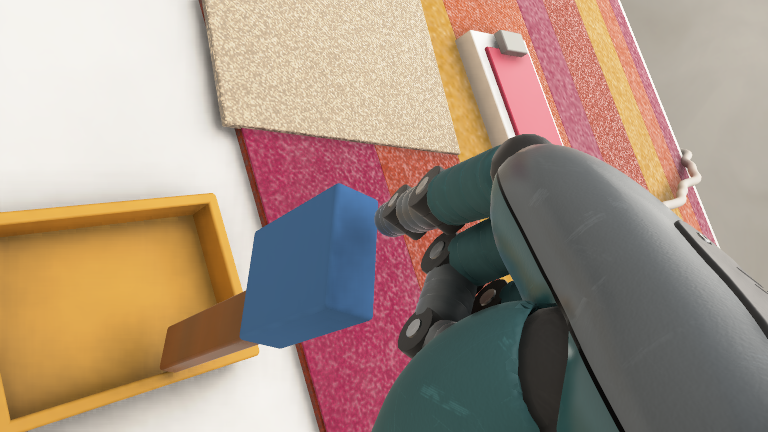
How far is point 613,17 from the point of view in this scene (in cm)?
121.0

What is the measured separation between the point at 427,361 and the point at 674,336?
1.62 inches

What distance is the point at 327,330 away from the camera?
0.241 meters

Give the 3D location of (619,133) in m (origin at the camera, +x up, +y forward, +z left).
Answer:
(0.142, 1.038, -0.404)

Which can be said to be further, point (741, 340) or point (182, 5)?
point (182, 5)

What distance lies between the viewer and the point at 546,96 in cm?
90.0

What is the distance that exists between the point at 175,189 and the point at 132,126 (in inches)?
2.21

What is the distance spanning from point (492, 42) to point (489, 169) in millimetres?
684

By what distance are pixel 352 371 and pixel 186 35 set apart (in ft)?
1.035

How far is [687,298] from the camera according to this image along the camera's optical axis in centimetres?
8.6

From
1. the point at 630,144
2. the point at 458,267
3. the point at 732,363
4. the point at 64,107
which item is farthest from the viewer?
the point at 630,144

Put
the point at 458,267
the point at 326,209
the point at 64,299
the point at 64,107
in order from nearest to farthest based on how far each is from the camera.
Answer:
the point at 458,267 < the point at 326,209 < the point at 64,299 < the point at 64,107

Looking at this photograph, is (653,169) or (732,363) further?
(653,169)

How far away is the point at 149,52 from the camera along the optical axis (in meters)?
0.484

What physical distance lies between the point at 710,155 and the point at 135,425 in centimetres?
251.3

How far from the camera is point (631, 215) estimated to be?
10.5 cm

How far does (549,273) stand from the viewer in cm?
10.3

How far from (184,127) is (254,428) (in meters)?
0.238

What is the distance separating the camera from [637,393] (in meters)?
0.078

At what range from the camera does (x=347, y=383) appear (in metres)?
0.493

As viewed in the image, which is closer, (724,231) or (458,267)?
(458,267)

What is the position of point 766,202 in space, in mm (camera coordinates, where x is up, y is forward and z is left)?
(51, 2284, -1444)

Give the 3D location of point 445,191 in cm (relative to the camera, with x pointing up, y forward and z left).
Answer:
(0.7, 16.8, -1.7)
